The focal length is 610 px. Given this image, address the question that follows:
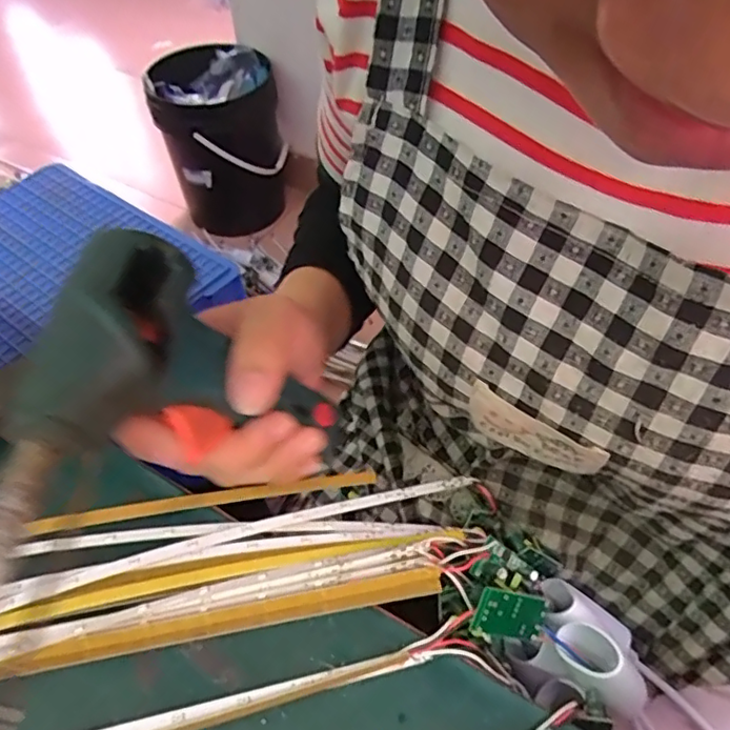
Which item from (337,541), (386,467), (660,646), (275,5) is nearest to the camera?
(337,541)

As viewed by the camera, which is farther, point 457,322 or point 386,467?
point 386,467

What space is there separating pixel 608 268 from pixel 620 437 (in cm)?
6.3

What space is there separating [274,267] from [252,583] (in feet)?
4.436

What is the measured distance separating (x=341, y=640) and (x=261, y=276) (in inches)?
52.86

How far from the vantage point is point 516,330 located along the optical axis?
23.8 cm

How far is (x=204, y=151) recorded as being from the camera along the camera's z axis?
61.28 inches

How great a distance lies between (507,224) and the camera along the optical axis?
0.233 meters

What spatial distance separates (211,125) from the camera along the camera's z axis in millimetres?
1509

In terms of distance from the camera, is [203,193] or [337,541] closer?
[337,541]

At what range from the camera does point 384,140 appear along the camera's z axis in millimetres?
261

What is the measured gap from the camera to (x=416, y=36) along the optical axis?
244 millimetres

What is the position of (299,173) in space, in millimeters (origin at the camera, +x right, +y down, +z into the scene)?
(-204, -596, 1891)

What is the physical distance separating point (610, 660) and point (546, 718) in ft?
0.289

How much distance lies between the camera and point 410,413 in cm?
42.0

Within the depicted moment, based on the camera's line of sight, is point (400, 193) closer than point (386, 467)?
Yes

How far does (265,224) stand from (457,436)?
158.1cm

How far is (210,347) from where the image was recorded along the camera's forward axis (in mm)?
248

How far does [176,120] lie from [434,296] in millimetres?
1416

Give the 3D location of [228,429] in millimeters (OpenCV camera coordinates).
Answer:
(-58, 27, 257)

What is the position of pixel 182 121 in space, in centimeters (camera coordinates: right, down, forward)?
(-44.2, -58.9, 147.3)

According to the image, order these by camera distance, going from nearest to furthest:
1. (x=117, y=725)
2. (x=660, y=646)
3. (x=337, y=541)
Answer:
1. (x=117, y=725)
2. (x=337, y=541)
3. (x=660, y=646)

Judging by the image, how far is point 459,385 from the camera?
0.883 ft
